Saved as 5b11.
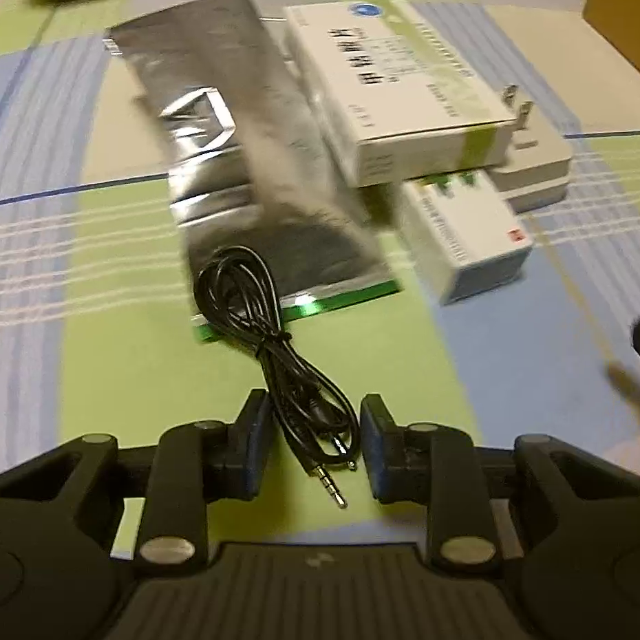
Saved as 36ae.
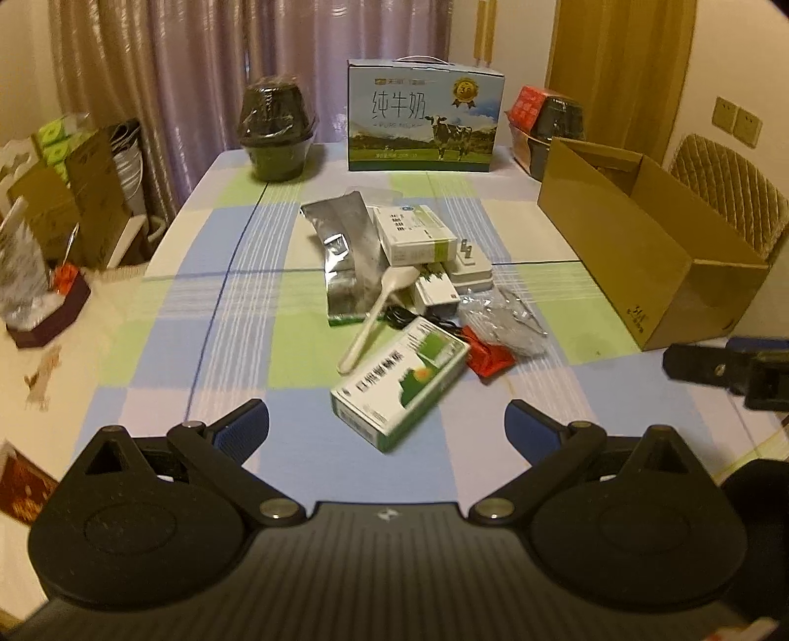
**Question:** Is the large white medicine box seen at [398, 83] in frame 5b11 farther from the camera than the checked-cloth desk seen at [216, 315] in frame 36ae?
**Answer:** no

